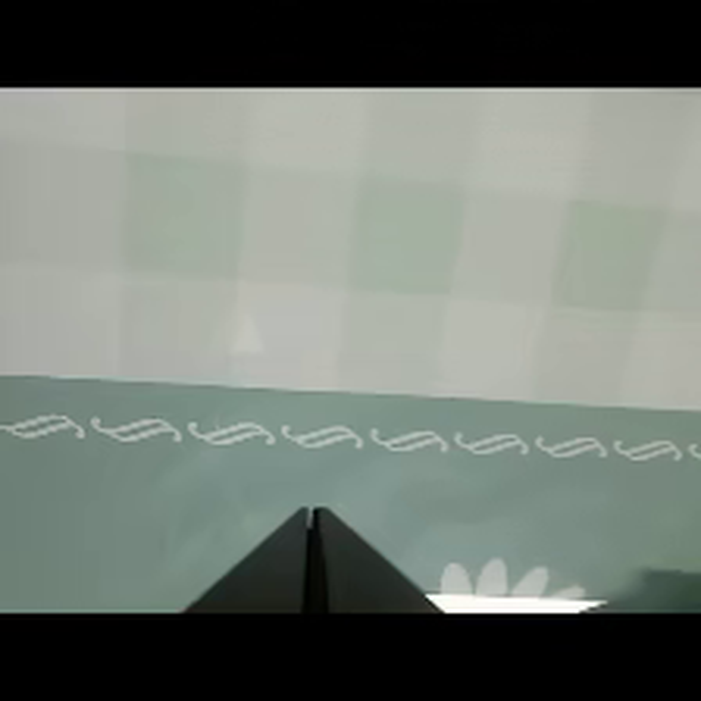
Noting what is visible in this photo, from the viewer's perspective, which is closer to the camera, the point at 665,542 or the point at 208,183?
the point at 208,183

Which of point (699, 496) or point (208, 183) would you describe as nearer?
point (208, 183)

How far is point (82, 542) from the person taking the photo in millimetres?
292

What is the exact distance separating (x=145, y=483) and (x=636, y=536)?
22.6 centimetres

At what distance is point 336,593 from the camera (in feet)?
0.485

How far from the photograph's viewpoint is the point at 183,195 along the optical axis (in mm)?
253

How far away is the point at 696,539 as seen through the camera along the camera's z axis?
1.121 feet

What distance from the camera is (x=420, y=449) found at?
0.991 ft

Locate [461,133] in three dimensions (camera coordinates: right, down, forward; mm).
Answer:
(57, -94, 262)

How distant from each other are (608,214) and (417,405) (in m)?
0.106

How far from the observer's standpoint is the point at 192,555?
302 mm

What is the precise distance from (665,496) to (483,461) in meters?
0.093

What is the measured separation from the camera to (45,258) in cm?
25.2

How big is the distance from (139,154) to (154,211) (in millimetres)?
19

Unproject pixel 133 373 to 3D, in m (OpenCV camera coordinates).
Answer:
(-0.065, -0.006, 0.271)

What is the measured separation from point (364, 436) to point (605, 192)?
0.440ft

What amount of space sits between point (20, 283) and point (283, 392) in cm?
10.4

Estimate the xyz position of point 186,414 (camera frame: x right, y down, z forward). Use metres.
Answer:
(-0.046, 0.010, 0.281)

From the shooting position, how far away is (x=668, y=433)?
319 millimetres

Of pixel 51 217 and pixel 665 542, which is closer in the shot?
pixel 51 217

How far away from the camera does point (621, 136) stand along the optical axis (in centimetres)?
27.3
